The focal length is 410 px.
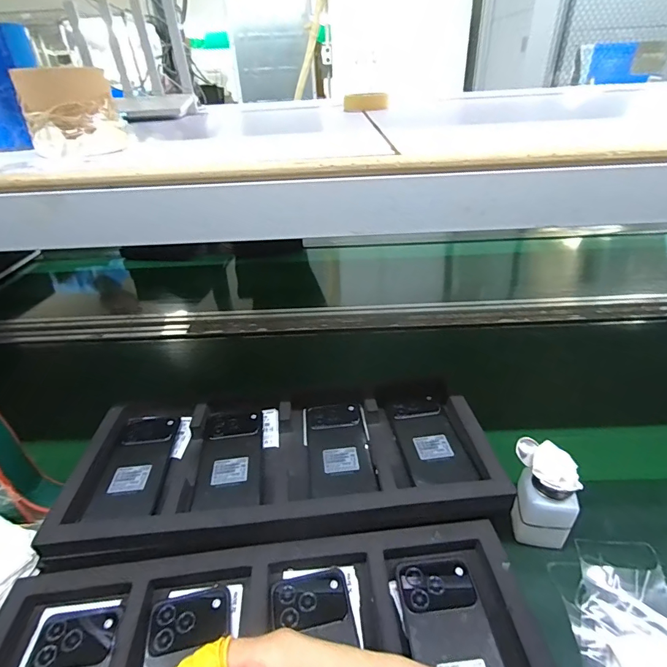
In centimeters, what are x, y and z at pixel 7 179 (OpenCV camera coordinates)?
(-27.1, -12.8, 33.9)

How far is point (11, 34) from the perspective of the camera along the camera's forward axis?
468 mm

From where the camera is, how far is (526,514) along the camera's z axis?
0.452m

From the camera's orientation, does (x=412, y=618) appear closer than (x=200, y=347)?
Yes

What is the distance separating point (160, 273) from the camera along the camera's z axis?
141.0 centimetres

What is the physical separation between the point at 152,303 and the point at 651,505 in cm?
145.2

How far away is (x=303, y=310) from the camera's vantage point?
3.304 feet

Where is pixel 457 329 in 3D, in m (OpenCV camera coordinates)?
(0.269, -0.009, 0.883)

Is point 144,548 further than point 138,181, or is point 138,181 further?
point 144,548

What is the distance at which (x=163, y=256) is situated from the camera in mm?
1333

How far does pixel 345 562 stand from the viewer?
421 mm

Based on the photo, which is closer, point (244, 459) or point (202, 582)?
point (202, 582)

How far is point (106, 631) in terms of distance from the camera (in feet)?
1.226

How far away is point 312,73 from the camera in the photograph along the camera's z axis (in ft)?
8.149

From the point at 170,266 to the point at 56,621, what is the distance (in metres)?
1.154

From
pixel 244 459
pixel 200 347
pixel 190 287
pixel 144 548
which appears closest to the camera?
pixel 144 548

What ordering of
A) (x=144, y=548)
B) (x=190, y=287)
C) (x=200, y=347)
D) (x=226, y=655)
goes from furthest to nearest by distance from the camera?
(x=190, y=287), (x=200, y=347), (x=144, y=548), (x=226, y=655)

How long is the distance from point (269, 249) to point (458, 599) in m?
1.119

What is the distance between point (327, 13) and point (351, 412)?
2.620 meters

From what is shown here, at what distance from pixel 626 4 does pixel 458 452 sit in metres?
2.455

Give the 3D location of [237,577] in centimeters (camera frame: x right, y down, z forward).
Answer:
(-9.8, 25.0, 41.7)

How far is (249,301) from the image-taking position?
1.388 metres

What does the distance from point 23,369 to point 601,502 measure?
1.110m
